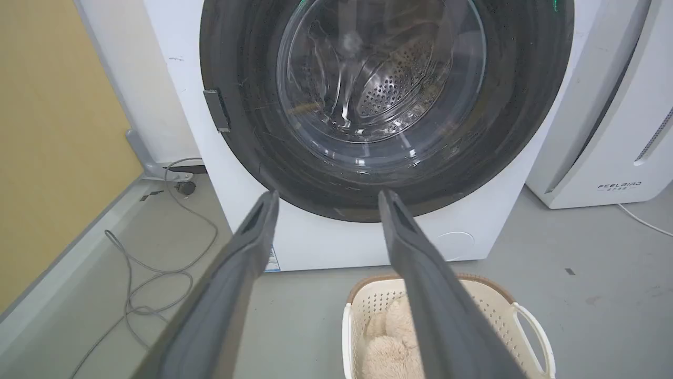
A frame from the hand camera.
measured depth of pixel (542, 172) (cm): 80.2
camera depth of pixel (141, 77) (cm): 85.3
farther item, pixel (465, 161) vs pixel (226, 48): pixel (465, 161)
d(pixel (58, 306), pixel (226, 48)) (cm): 85.0
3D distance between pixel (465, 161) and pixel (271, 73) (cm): 33.4
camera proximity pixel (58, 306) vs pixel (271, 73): pixel (271, 73)
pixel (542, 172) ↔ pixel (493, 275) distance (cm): 41.3
